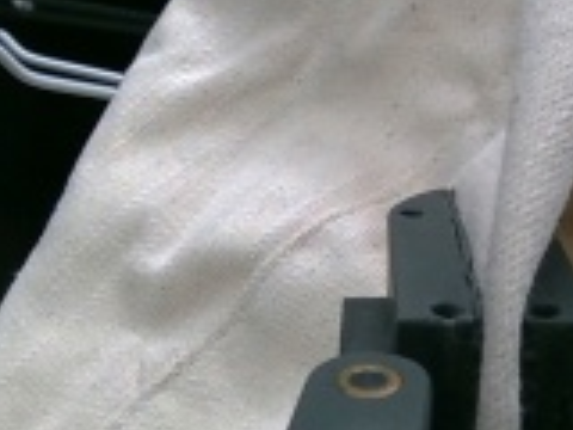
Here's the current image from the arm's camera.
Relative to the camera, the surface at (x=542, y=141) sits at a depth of eight centimetres.
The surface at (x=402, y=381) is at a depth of seven centimetres.
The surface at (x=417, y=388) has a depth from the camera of seven centimetres.
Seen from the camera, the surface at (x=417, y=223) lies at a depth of eleven centimetres.
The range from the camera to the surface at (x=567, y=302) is eight centimetres.
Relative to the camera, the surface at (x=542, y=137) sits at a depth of eight centimetres.
